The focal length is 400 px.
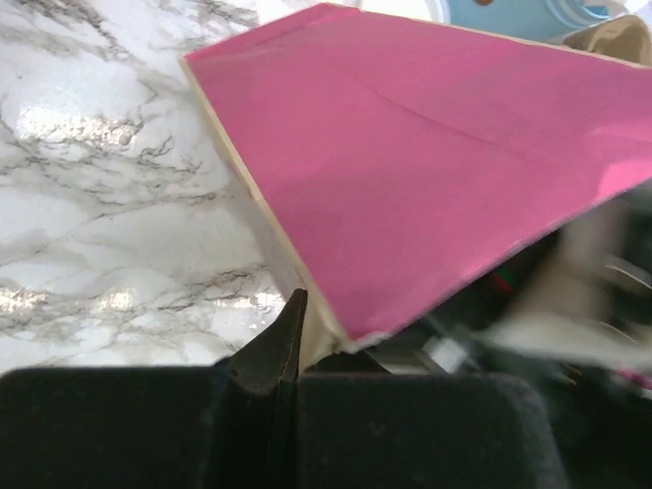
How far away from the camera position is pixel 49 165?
1.003ft

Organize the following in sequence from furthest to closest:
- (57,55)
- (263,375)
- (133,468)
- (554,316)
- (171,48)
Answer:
(171,48) → (57,55) → (554,316) → (263,375) → (133,468)

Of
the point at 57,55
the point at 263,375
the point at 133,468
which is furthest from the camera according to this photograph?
the point at 57,55

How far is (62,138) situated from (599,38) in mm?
524

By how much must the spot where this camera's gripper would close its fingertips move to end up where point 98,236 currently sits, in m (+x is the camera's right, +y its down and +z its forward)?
(-0.184, -0.029, 0.178)

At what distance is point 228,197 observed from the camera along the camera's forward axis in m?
0.368

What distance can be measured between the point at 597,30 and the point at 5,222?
577 millimetres

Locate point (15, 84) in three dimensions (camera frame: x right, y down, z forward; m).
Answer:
(-0.230, -0.122, 0.290)

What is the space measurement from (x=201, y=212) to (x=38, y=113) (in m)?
0.140

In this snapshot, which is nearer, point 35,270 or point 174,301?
point 35,270

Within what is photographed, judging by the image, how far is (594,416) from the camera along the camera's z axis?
0.150 m

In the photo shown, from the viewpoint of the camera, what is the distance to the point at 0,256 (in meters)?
0.301

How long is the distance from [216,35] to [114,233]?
192 millimetres

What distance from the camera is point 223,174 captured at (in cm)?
36.3

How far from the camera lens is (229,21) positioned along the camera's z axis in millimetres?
346

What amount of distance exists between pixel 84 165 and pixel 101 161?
13 millimetres

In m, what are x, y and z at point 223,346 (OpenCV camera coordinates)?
(-0.102, 0.094, 0.386)

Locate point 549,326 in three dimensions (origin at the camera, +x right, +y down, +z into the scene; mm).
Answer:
(67, 23, 120)

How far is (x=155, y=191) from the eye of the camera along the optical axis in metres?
0.341

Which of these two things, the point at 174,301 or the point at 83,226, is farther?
the point at 174,301

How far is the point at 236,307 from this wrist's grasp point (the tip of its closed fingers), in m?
0.253

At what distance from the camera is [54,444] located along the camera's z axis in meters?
0.030

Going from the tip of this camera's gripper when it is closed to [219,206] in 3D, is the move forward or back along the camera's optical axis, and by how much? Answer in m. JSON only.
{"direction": "forward", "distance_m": 0.216}

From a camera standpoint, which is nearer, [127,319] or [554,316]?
[554,316]

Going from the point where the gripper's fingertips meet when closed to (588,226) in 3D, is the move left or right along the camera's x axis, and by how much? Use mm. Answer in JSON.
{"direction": "right", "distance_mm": 95}

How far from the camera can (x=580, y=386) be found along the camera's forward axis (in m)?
0.151

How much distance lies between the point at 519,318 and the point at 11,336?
1.198 ft
